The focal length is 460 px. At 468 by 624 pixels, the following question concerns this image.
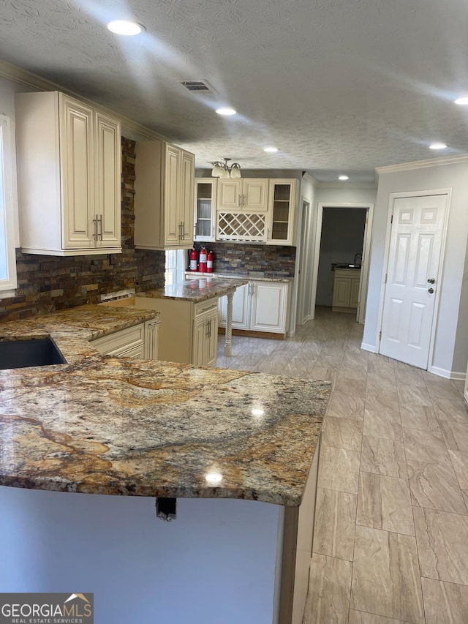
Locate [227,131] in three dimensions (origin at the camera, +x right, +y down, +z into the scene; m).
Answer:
(-0.06, -1.61, 4.10)

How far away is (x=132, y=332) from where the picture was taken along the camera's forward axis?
10.6 ft

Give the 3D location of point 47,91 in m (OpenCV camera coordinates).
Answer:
(-1.21, -1.43, 2.98)

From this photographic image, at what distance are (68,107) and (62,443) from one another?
225 centimetres

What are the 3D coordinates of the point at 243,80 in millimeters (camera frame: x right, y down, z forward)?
(54, -1360, 2711)

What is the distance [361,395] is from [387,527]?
209 cm

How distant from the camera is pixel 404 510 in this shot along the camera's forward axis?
8.52 ft

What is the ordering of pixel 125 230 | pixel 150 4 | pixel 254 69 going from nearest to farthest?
1. pixel 150 4
2. pixel 254 69
3. pixel 125 230

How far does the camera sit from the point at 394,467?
310cm

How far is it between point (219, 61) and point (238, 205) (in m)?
4.14

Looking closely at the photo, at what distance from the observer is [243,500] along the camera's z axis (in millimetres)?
1228

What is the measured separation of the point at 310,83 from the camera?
8.90 ft

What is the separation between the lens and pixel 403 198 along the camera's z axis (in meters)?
5.48

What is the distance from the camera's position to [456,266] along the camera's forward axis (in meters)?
4.95

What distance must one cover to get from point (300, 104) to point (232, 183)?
3475mm

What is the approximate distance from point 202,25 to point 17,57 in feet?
3.85

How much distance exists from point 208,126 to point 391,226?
2815mm

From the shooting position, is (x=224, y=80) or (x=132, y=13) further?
(x=224, y=80)

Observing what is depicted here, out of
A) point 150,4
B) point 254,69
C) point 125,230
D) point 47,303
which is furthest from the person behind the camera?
point 125,230

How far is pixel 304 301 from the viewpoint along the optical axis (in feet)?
26.0

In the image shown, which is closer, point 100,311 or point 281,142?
point 100,311

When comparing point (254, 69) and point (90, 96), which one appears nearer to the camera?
point (254, 69)

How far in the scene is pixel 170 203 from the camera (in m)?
4.22
